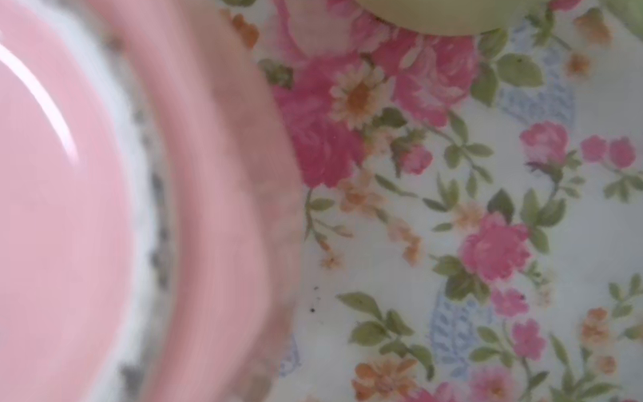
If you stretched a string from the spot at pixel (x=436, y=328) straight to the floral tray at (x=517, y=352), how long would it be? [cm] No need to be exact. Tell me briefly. Roughly 2 cm in a straight line.
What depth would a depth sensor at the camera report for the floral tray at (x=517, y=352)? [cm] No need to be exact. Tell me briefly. 17 cm from the camera.
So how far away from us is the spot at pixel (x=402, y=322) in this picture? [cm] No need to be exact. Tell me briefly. Approximately 16 cm.
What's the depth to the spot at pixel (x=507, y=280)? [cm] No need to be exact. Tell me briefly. Close to 17 cm.
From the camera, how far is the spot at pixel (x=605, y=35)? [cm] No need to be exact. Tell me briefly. Approximately 18 cm.
